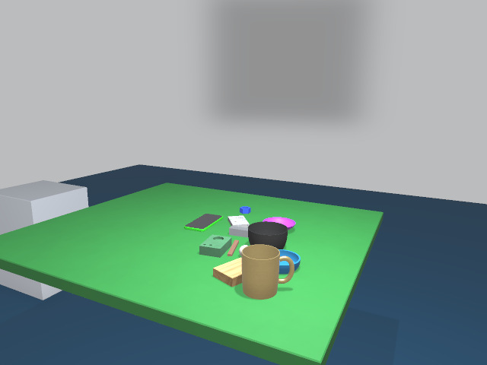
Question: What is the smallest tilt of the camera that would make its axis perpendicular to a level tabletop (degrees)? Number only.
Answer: 77

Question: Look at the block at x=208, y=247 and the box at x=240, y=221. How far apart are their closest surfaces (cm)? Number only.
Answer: 12

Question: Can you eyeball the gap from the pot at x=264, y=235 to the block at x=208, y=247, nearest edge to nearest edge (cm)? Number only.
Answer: 5

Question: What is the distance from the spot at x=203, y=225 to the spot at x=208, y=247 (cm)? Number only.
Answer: 20

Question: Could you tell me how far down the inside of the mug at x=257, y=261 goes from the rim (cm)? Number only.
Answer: 8

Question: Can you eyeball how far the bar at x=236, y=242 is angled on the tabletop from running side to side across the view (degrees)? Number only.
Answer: 80

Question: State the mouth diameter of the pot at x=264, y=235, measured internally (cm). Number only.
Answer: 10

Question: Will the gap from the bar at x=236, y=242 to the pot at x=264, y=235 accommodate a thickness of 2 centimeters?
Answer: Yes

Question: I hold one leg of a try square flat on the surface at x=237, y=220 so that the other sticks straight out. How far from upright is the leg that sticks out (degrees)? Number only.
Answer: 1

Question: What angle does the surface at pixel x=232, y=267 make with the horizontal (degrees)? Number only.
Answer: 0

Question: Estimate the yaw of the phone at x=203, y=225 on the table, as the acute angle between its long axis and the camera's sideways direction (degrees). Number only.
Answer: 68

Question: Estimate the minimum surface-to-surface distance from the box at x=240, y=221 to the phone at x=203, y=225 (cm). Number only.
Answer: 2

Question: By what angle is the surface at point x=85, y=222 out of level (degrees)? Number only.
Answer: 0

